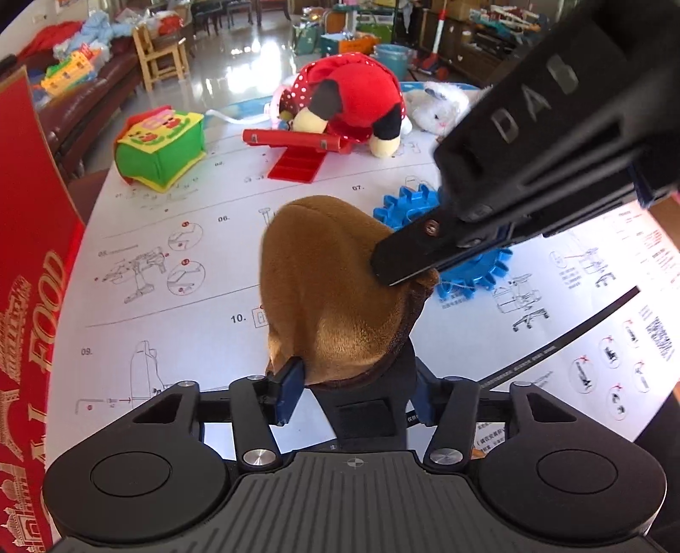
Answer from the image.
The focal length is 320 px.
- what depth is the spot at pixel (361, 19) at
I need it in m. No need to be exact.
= 2.03
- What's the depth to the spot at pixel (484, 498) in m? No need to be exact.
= 0.05
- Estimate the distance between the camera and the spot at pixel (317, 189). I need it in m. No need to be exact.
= 0.30
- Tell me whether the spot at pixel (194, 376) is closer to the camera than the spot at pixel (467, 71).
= yes
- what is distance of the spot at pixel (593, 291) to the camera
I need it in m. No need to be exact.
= 0.25
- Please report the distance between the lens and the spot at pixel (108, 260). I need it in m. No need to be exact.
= 0.24
